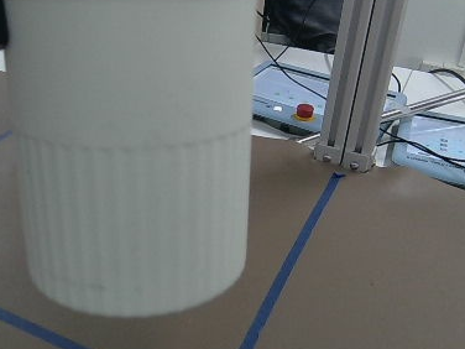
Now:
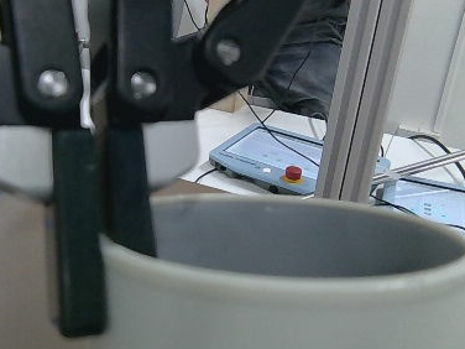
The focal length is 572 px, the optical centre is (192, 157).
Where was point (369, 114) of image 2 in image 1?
[377, 43]
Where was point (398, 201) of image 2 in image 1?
[414, 137]
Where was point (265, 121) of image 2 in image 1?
[278, 59]
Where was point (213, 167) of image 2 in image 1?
hidden
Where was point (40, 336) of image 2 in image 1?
hidden
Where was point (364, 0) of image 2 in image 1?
out of view
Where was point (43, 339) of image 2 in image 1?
hidden
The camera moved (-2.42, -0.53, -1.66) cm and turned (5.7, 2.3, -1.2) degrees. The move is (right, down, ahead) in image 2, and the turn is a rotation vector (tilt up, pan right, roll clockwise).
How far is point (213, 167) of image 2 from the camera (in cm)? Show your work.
Match in image 1: hidden, so can't triangulate
Estimated depth ≈ 109.4 cm
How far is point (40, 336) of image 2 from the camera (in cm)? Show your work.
Match in image 1: hidden, so can't triangulate
Estimated depth ≈ 49.7 cm
